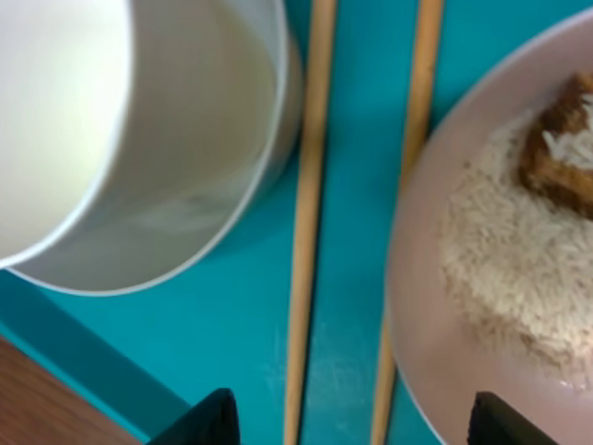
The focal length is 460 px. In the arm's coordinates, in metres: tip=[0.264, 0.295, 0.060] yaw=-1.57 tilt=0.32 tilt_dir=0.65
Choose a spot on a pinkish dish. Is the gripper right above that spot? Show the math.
Pinkish dish: pixel (448, 370)
Where the gripper would land: (389, 317)
Error right in the image: about 0.020 m
Error up in the image: about -0.006 m
Image right, in the arm's axes = (cos(yaw), sin(yaw)) = (cos(-1.57), sin(-1.57)) = (0.001, -1.000)
Image up, in the arm's axes = (-sin(yaw), cos(yaw)) = (1.000, 0.001)
Move = error right * image right + error up * image up = 0.020 * (0.001, -1.000) + (-0.006) * (1.000, 0.001) = (-0.006, -0.020) m
New position = tip + move = (0.264, 0.295) + (-0.006, -0.020) = (0.258, 0.275) m
Length of the move = sqrt((-0.006)^2 + (-0.020)^2) = 0.021 m
Lined up (within 0.02 m)? 0.021 >= 0.02, so no
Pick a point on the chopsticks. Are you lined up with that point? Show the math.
Chopsticks: pixel (306, 221)
Where the gripper would land: (389, 317)
Error right in the image: about -0.028 m
Error up in the image: about 0.032 m
Image right, in the arm's axes = (cos(yaw), sin(yaw)) = (cos(-1.57), sin(-1.57)) = (0.001, -1.000)
Image up, in the arm's axes = (-sin(yaw), cos(yaw)) = (1.000, 0.001)
Move = error right * image right + error up * image up = -0.028 * (0.001, -1.000) + 0.032 * (1.000, 0.001) = (0.032, 0.028) m
New position = tip + move = (0.264, 0.295) + (0.032, 0.028) = (0.296, 0.323) m
Length of the move = sqrt(0.032^2 + 0.028^2) = 0.043 m
Lined up (within 0.02 m)? 0.043 >= 0.02, so no
